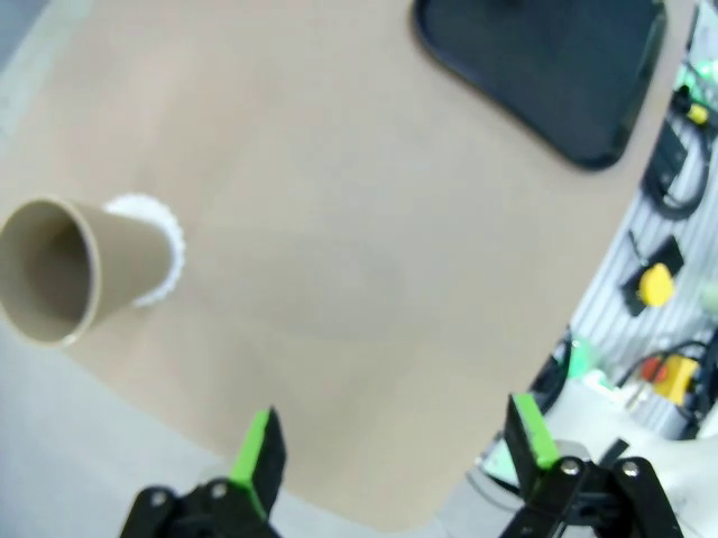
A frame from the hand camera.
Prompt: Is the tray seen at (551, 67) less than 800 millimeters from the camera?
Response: Yes

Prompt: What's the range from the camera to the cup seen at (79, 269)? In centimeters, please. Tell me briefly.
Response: Measured from the camera, the cup seen at (79, 269) is 27.8 centimeters away.

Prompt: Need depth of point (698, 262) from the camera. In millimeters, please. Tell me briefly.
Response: The camera is separated from point (698, 262) by 557 millimeters.

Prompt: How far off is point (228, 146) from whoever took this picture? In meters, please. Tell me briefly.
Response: Point (228, 146) has a depth from the camera of 0.334 meters.

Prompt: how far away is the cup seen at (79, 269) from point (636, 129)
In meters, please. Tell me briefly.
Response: Taking depth into account, point (636, 129) and the cup seen at (79, 269) are 0.568 meters apart.

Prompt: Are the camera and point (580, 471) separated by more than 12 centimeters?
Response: No

